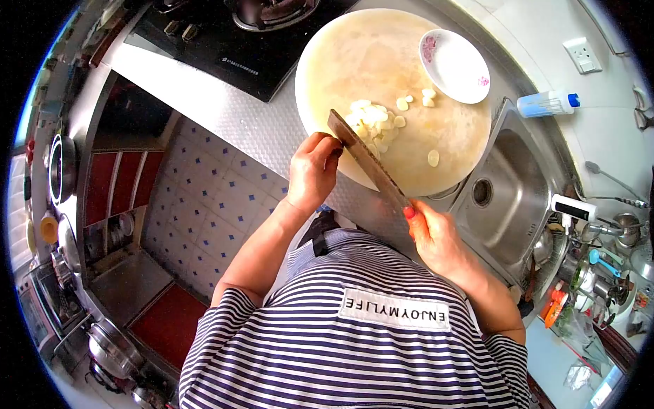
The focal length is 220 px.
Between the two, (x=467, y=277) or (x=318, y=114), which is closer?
(x=467, y=277)

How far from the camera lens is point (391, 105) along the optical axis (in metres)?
0.356

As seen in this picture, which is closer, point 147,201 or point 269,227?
point 269,227

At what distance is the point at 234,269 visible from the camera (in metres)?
0.301

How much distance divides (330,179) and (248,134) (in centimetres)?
20.4

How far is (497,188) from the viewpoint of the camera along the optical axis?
67.9 centimetres

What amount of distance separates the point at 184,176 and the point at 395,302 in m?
1.509

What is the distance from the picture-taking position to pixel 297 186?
31.5 cm

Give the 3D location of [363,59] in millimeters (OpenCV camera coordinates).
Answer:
(65, -278, 340)

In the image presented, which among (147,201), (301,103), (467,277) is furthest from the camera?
(147,201)

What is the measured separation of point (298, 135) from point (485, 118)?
417mm

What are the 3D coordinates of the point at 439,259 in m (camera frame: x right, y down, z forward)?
(0.144, 0.070, 0.244)

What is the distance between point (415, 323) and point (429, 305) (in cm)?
3.1

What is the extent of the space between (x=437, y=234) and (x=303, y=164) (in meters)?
0.203

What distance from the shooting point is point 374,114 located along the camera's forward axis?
34.3cm

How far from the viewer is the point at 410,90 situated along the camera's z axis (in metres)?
0.351

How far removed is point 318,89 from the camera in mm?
348

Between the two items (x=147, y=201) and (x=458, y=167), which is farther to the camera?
(x=147, y=201)

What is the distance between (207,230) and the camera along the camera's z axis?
1336 mm

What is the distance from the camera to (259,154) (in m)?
0.402

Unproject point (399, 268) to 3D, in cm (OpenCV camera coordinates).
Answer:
(10.4, 9.2, 29.0)

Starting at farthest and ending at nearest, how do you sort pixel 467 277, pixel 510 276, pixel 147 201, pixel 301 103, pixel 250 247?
pixel 147 201 > pixel 510 276 > pixel 301 103 > pixel 250 247 > pixel 467 277

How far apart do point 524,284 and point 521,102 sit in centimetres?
60.5
